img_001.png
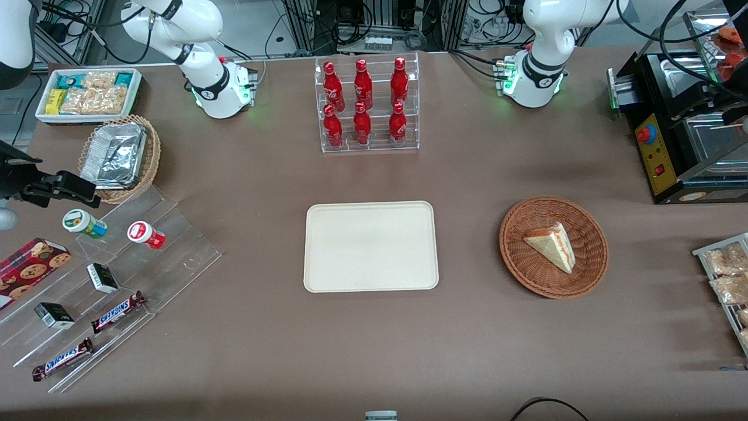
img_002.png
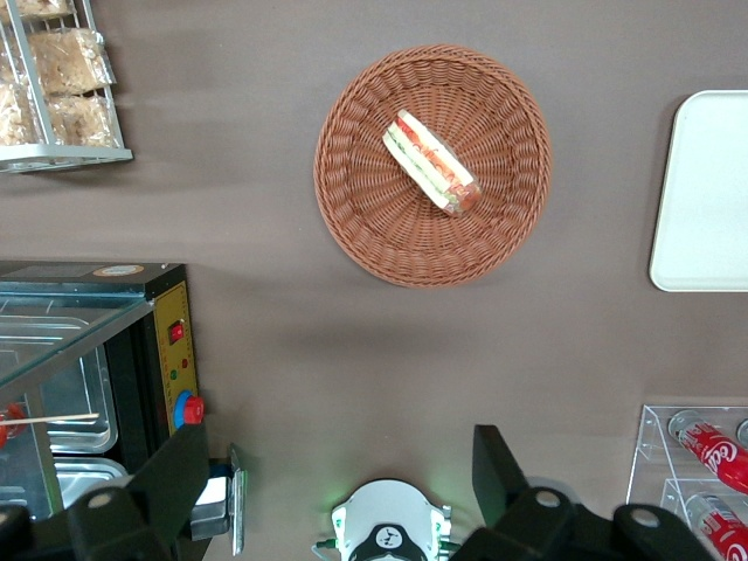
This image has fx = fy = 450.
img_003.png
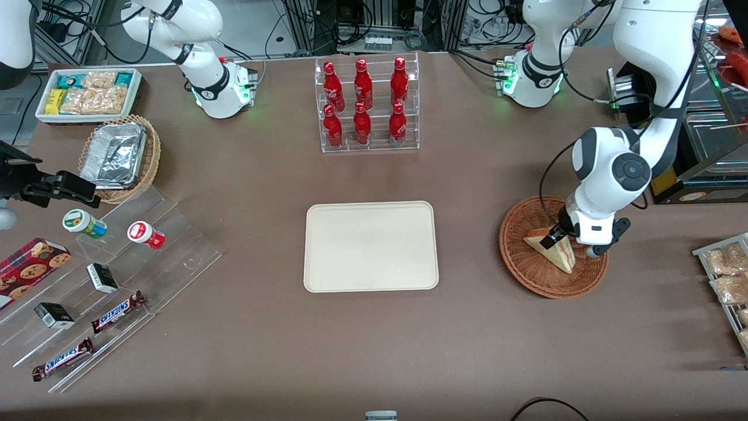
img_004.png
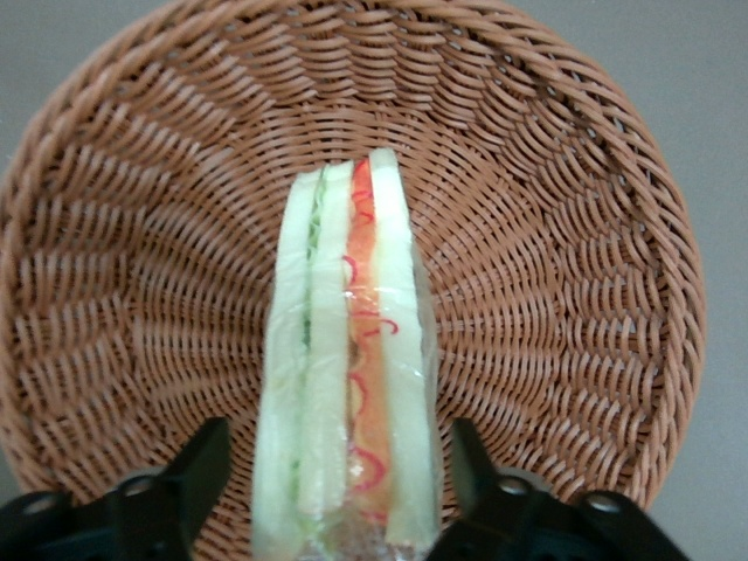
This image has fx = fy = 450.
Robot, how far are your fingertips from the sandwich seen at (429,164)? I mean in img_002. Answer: About 0.410 metres
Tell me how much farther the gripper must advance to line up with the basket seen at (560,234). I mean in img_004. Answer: About 0.062 metres
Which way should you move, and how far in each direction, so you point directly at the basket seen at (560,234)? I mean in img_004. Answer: Right 0.099 metres / up 0.068 metres
